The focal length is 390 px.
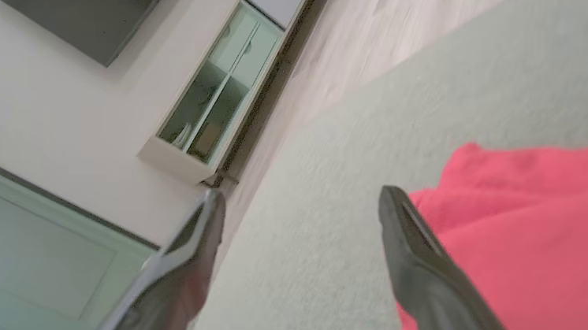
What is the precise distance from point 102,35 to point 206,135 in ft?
2.559

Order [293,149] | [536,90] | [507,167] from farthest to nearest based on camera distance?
[293,149]
[536,90]
[507,167]

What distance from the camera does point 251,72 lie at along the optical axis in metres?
2.217

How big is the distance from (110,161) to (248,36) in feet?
3.408

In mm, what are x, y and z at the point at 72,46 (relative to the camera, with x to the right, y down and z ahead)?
(-1182, -633, 2069)

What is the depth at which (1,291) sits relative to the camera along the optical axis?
1.996 meters

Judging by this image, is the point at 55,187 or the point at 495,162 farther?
the point at 55,187

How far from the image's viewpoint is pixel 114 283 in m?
2.180

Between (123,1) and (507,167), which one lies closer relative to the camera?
(507,167)

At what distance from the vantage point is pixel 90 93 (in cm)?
210.2

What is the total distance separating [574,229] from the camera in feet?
0.377

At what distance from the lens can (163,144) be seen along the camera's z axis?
79.55 inches

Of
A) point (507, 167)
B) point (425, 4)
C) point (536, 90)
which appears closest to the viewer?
point (507, 167)

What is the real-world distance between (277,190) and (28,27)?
2191mm

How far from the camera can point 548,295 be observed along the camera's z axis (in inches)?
4.49

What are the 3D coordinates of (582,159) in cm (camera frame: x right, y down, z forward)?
(10.5, -0.2, 13.8)

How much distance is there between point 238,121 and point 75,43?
94.1 centimetres

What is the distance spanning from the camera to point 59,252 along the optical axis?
2105 mm

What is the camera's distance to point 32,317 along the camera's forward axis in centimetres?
204.9

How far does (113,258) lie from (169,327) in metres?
2.374

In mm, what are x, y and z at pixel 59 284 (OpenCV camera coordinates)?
(-1285, 657, 2103)

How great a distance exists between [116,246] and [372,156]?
216.4 centimetres

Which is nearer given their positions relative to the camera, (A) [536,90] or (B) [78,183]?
(A) [536,90]
